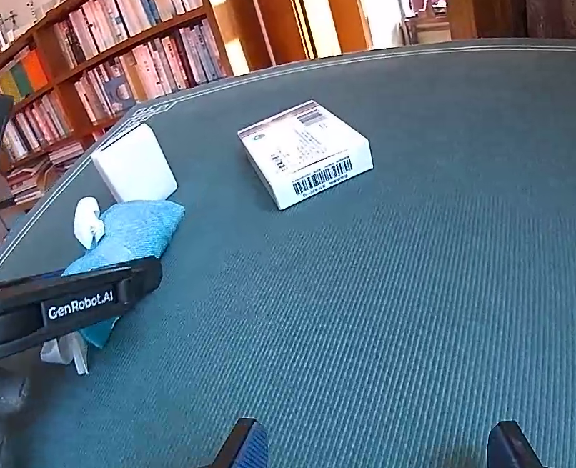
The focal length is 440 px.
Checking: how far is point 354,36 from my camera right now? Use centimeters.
228.3 centimeters, roughly.

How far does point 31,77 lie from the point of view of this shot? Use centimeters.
Maybe 166.6 centimeters.

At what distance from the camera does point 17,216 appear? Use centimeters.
About 219.6 centimeters.

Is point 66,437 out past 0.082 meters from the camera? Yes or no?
Yes.

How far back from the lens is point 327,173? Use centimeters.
The camera is 25.7 centimeters from point 327,173.

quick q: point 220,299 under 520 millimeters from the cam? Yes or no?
Yes.

